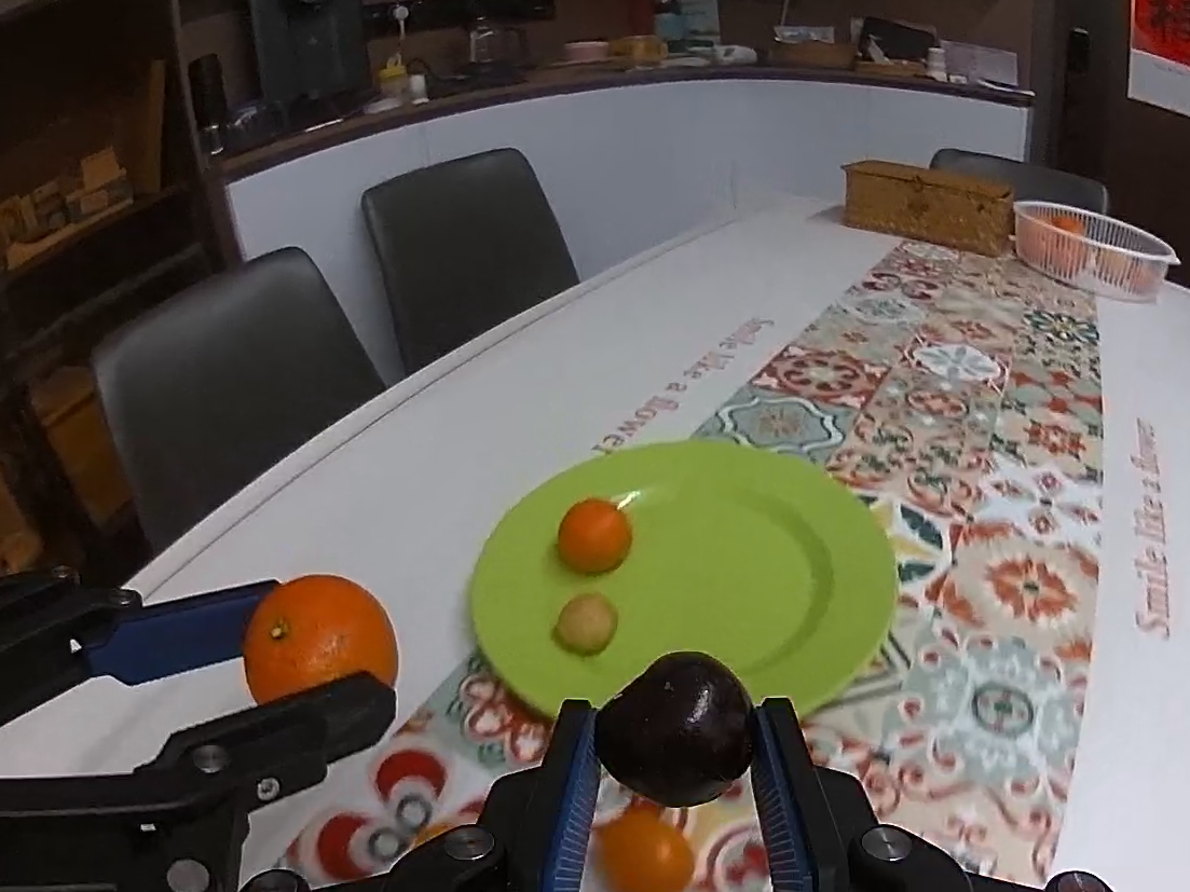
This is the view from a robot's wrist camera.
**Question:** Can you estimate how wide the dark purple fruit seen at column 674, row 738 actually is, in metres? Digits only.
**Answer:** 0.027

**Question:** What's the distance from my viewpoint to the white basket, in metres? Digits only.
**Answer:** 0.698

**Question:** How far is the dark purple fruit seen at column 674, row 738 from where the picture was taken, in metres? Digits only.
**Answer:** 0.107

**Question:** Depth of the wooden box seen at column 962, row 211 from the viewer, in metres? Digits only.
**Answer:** 0.813

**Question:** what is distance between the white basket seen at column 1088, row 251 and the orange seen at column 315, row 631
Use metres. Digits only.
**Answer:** 0.933

